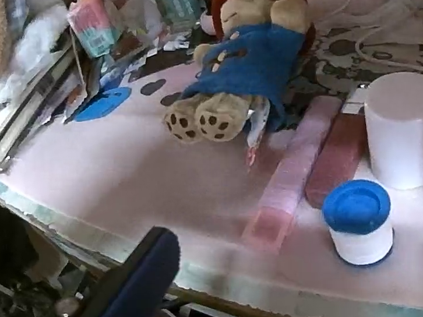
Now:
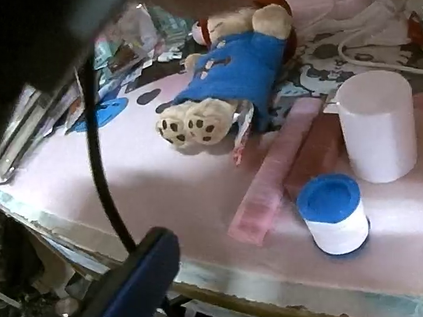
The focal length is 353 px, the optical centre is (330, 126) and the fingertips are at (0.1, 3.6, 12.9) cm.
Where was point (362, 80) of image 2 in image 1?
[390, 83]
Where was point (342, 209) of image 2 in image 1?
[371, 220]
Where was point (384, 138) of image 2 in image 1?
[412, 145]
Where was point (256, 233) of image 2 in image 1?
[272, 240]
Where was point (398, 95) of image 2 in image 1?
out of view
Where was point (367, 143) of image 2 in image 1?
[394, 149]
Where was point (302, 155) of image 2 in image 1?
[322, 157]
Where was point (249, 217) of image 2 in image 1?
[264, 222]
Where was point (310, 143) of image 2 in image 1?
[330, 145]
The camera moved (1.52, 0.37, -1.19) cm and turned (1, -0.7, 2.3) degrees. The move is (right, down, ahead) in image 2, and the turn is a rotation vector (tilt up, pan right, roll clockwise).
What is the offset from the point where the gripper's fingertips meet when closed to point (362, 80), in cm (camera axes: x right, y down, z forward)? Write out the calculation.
Match in image 1: (390, 83)
Lens distortion: small
Corrected for the turn = (390, 83) rotated by (-1, 0.7, -2.3) degrees = (393, 87)
Shift in x = 393 - 362 = 31 px
Pixels from centre = 393 - 330 = 63 px
Depth = (focal length * move right - pixels from centre * move ahead) / shift = (353 * 1.52 - 63 * (-1.19)) / 31 = (536.56 - (-74.97)) / 31 = 611.53 / 31 = 19.7 cm
Right of the camera = (x - centre x) * depth / focal length = (362 - 330) * 19.7 / 353 = 1.8 cm
Down from the camera = (y - centre y) * depth / focal length = (80 - 126) * 19.7 / 353 = -2.6 cm
From the fingertips = (right, down, depth) - fingertips = (1.8, -2.6, 19.7) - (0.1, 3.6, 12.9) = (1.7, -6.2, 6.8) cm
Between the fingers? no
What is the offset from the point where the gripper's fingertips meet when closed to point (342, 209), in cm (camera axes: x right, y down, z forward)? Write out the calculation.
Match in image 1: (371, 220)
Lens distortion: small
Corrected for the turn = (371, 220) rotated by (-1, 0.7, -2.3) degrees = (379, 225)
Shift in x = 379 - 342 = 37 px
Pixels from centre = 379 - 330 = 49 px
Depth = (focal length * move right - pixels from centre * move ahead) / shift = (353 * 1.52 - 49 * (-1.19)) / 37 = (536.56 - (-58.31)) / 37 = 594.87 / 37 = 16.1 cm
Right of the camera = (x - centre x) * depth / focal length = (342 - 330) * 16.1 / 353 = 0.5 cm
Down from the camera = (y - centre y) * depth / focal length = (209 - 126) * 16.1 / 353 = 3.8 cm
From the fingertips = (right, down, depth) - fingertips = (0.5, 3.8, 16.1) - (0.1, 3.6, 12.9) = (0.4, 0.2, 3.2) cm
Between the fingers? no
